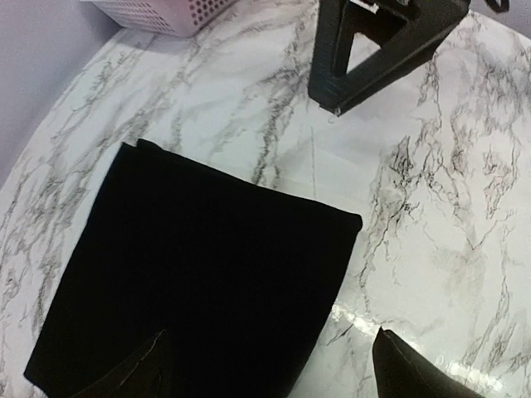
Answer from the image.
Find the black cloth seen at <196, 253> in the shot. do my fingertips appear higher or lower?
lower
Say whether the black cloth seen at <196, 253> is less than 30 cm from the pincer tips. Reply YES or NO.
YES
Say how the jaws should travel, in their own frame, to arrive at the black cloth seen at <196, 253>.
5.9 cm left, then 3.5 cm down, then 11.3 cm forward
